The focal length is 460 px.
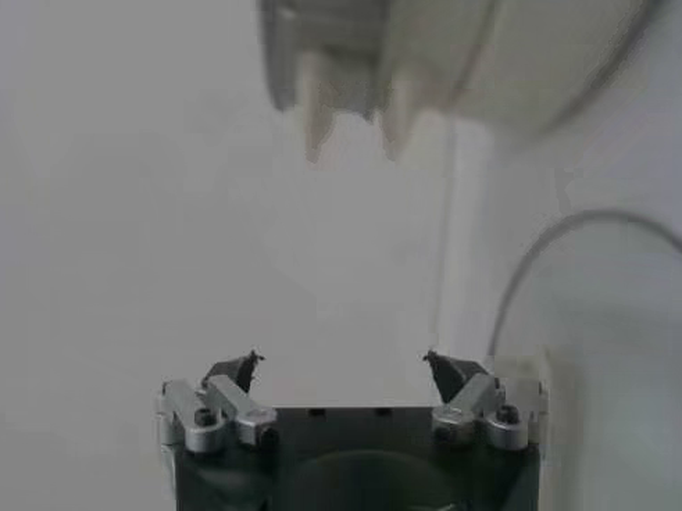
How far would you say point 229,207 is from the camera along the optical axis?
627 mm

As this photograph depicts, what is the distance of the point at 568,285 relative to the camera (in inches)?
11.95

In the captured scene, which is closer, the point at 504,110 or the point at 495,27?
the point at 495,27

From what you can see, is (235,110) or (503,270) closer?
(503,270)

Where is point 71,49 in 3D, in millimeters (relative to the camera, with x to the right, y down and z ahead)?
(-370, -283, 605)

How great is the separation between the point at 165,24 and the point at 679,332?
2.189 feet

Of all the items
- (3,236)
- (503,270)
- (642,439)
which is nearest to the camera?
(642,439)

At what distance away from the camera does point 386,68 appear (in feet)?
0.91

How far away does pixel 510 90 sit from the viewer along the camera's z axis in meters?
0.29

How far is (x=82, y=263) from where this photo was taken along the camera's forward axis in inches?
23.86

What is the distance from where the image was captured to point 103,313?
609 mm

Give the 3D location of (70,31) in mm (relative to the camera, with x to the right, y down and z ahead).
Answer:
(-372, -308, 605)

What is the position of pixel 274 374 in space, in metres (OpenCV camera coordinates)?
(-0.094, 0.166, 0.636)

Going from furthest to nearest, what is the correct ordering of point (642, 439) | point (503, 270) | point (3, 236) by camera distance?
point (3, 236) > point (503, 270) > point (642, 439)

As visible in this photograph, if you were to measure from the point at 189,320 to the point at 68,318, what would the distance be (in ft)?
0.54

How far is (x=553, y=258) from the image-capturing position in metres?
0.33

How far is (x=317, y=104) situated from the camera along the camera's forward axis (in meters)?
0.30

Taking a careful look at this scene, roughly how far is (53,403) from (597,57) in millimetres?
709

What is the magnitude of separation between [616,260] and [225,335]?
1.626 ft

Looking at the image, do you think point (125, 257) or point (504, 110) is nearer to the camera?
point (504, 110)

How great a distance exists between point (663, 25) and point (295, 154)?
458 millimetres

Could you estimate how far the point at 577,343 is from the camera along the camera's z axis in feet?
0.95

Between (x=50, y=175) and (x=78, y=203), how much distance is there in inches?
2.09
